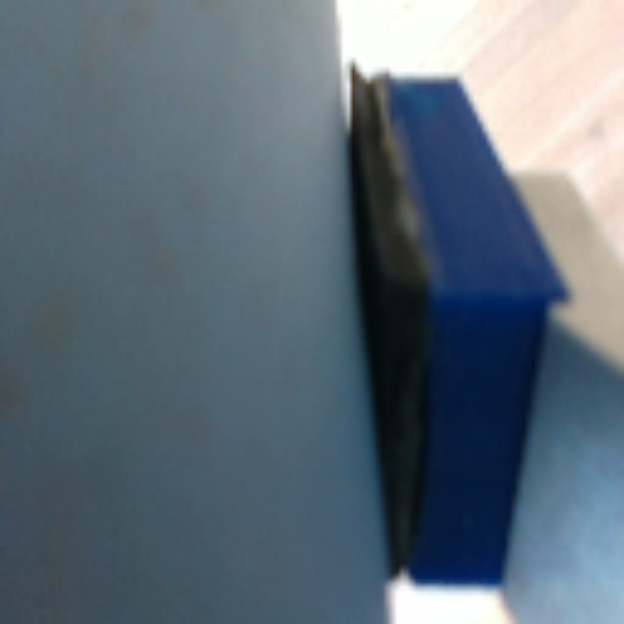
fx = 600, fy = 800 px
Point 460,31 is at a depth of 22 centimeters.
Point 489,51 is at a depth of 22 centimeters.
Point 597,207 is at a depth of 25 centimeters.
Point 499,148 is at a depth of 24 centimeters.
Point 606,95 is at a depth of 23 centimeters.
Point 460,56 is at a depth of 22 centimeters.
